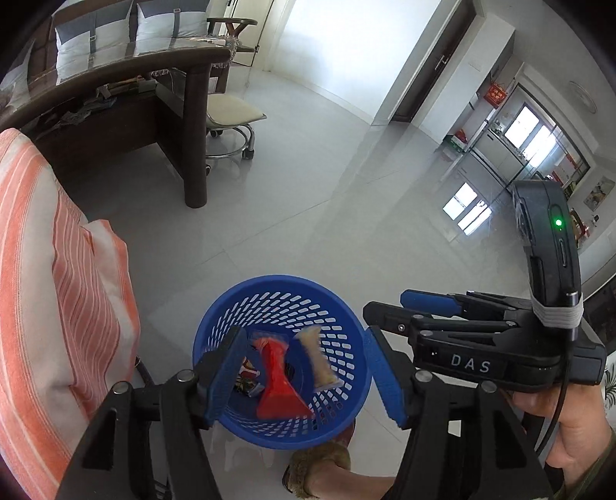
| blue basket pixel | (282, 307) |
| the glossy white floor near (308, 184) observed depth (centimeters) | 88.3 |
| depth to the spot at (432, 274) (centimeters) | 85.9 |
